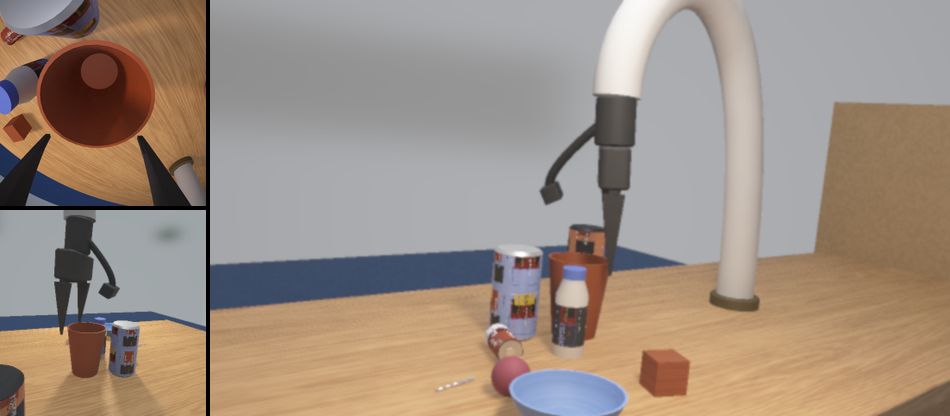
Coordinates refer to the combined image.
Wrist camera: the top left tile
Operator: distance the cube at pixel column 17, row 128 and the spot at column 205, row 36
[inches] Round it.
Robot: Straight line: 16 in.
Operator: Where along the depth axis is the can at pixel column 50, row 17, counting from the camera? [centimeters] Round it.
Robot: Somewhere near 5 cm.
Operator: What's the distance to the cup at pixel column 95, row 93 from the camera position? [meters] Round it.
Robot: About 0.18 m.
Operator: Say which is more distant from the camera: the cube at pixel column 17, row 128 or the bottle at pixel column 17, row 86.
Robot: That's the cube.
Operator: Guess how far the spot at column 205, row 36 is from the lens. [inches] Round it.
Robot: I'd estimate 6 in.
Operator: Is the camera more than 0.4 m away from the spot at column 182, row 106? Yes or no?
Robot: no
